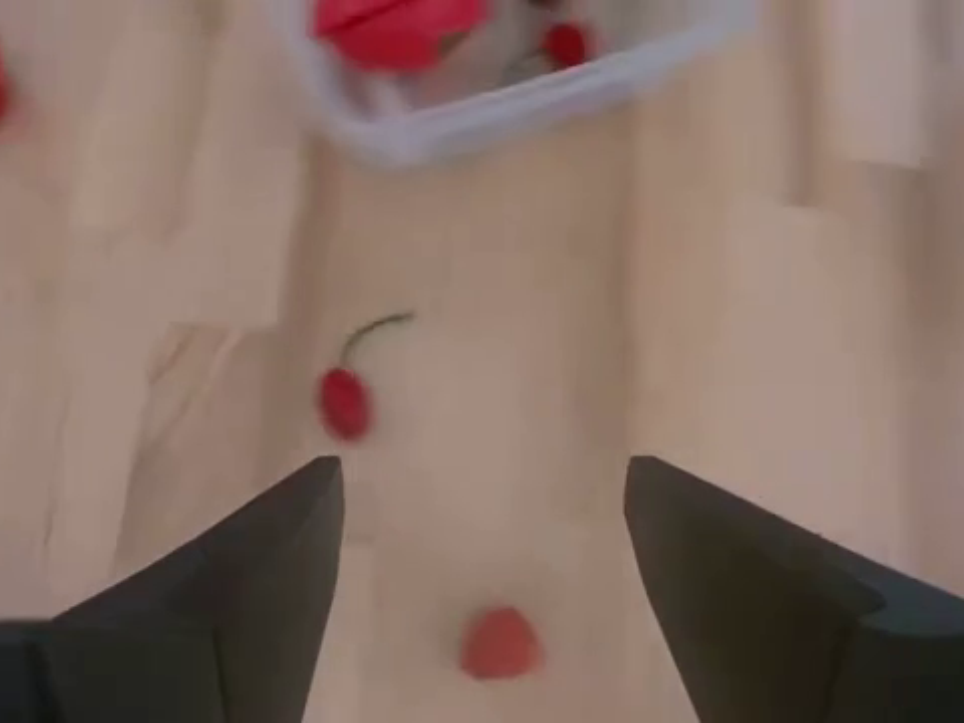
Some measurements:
> Do you know how far the fingertips are from the stemmed cherry at (346, 398)? (Unit: cm) No need to be exact. Spell it out.
thirteen centimetres
